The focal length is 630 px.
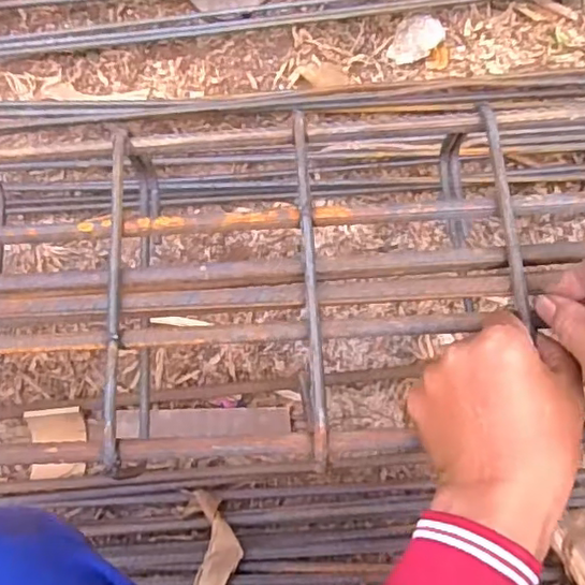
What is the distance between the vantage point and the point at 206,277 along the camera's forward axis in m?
0.421

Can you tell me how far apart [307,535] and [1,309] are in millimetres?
362

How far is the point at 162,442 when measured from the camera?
39.5 centimetres

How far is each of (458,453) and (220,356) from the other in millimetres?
364

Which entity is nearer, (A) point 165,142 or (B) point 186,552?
(A) point 165,142

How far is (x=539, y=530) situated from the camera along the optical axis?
0.321m

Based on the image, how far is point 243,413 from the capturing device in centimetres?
64.4

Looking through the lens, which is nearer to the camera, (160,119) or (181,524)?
(181,524)

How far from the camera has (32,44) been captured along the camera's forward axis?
705 mm

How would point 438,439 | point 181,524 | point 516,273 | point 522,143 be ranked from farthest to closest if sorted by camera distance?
point 522,143 > point 181,524 > point 516,273 > point 438,439

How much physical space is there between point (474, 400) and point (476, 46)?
49.9cm

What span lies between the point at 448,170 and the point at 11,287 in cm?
35.1

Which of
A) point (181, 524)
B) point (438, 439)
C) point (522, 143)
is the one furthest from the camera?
point (522, 143)

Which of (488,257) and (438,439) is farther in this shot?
(488,257)

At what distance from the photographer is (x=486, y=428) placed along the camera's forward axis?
1.109 ft

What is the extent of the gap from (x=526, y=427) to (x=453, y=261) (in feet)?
0.410

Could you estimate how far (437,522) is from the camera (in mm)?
340

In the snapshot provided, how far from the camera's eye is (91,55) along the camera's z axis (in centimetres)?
70.9

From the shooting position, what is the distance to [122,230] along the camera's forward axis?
16.51 inches

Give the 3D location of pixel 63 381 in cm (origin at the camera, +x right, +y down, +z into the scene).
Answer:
(-24.0, 9.2, 65.8)

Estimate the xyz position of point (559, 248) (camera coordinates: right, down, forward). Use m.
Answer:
(0.171, -0.030, 0.421)

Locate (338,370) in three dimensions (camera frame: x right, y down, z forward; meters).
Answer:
(0.046, 0.079, 0.668)

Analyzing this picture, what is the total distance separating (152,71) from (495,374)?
543mm
